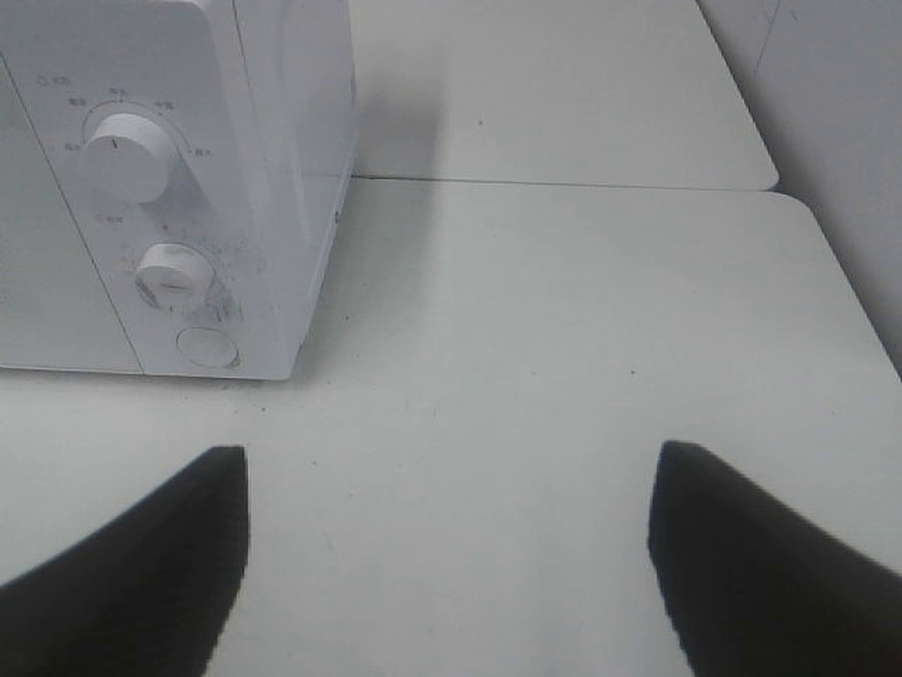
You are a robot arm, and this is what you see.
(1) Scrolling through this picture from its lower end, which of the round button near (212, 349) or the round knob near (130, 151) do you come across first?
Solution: the round button
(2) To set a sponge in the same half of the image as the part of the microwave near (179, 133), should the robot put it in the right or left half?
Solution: left
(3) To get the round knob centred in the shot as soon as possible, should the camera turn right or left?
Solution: left
